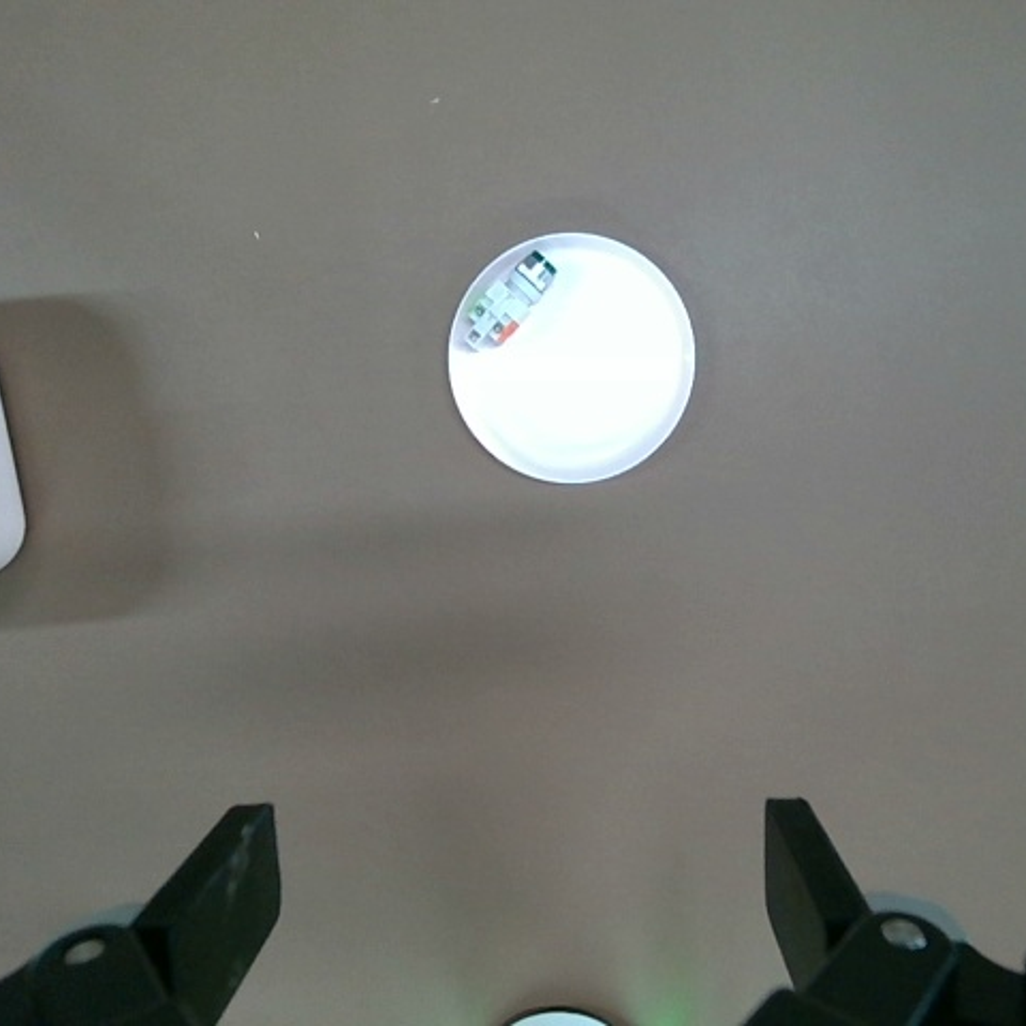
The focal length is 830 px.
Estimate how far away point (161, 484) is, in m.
0.656
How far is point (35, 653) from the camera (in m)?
0.680
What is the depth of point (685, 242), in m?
0.620
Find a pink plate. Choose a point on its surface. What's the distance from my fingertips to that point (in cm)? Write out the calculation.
Where the fingertips would meet: at (521, 817), depth ~ 16.4 cm
Pink plate: at (603, 417), depth ~ 64.0 cm
Forward = object depth - fingertip depth = 64.0 - 16.4 = 47.6 cm
Right of the fingertips ~ 3.2 cm
Down from the fingertips ~ -13.6 cm
Total distance = sqrt(forward**2 + right**2 + down**2) = sqrt(47.6**2 + 3.2**2 + (-13.6)**2) = 49.6 cm
